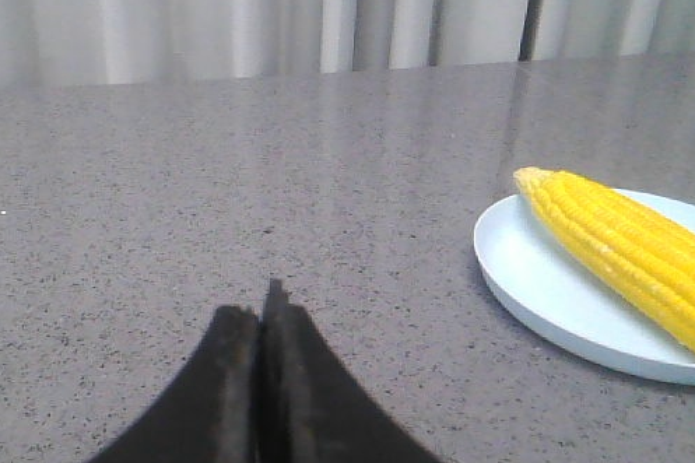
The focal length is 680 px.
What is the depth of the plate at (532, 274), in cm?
38.2
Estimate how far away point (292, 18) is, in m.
0.777
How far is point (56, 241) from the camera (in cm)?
45.9
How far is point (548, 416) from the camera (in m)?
0.318
